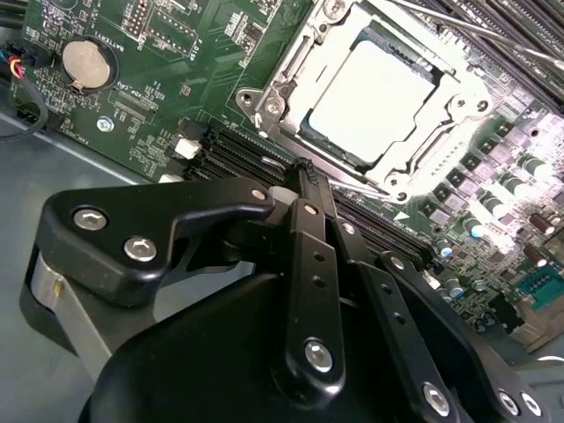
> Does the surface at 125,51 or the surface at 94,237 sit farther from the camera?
the surface at 125,51
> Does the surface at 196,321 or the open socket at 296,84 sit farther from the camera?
the open socket at 296,84
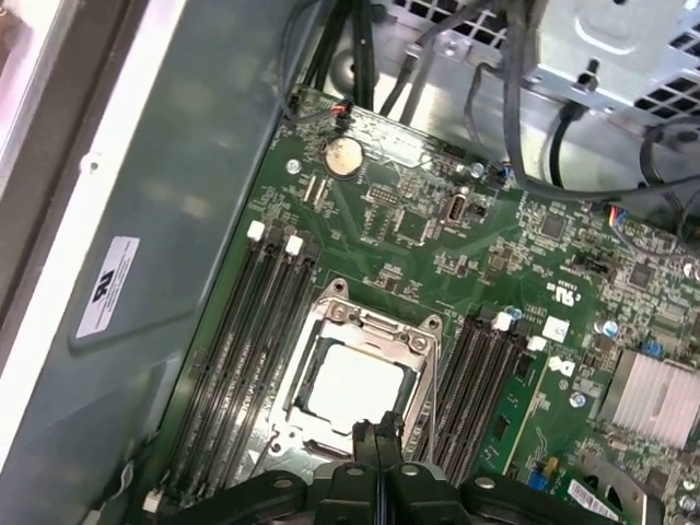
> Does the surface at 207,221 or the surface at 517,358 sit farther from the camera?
the surface at 517,358
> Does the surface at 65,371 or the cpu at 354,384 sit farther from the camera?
the cpu at 354,384
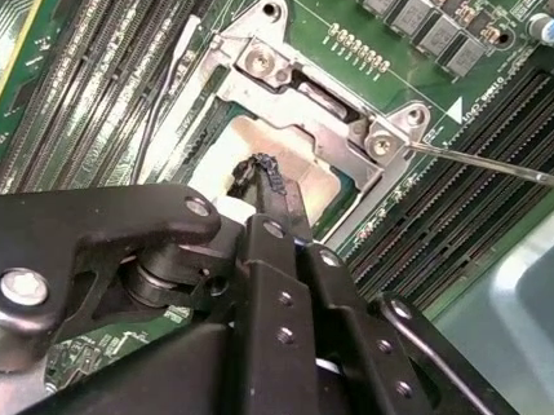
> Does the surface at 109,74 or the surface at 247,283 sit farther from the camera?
the surface at 109,74
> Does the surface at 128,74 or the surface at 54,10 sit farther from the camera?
the surface at 128,74
